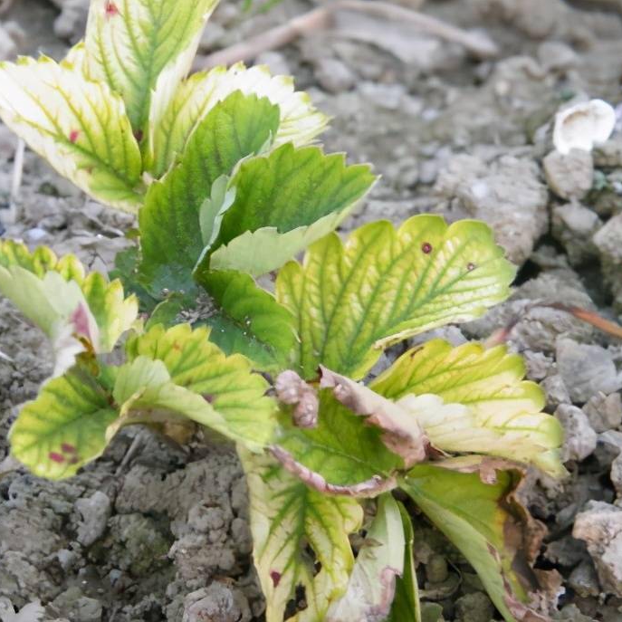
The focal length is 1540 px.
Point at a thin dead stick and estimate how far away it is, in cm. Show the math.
Location: (327, 20)
Edges: (194, 63), (490, 39)
Apparent span = sqrt((490 - 194)**2 + (63 - 39)**2) = 297 px
Physical span ~ 10.9 cm
Distance = focal length * physical span / apparent span = 1540 * 10.9 / 297 = 56.5 cm
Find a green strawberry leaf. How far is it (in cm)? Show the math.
Location: (388, 289)
Edges: (296, 320), (502, 251)
Apparent span = sqrt((502 - 296)**2 + (320 - 251)**2) = 217 px
Physical span ~ 5.5 cm
Distance = focal length * physical span / apparent span = 1540 * 5.5 / 217 = 39.0 cm
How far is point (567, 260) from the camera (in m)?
0.475
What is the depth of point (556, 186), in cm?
47.9
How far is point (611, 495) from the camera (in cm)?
41.3
